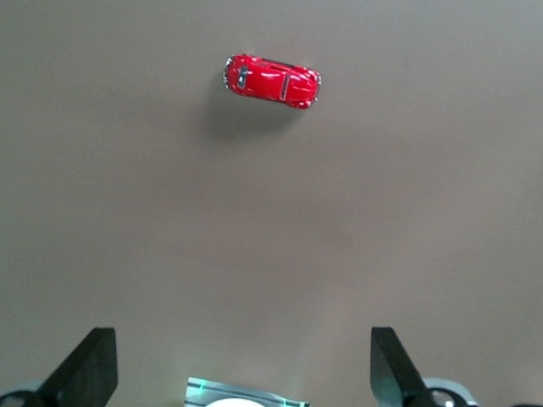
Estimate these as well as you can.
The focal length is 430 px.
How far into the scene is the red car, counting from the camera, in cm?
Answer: Roughly 48.6 cm.
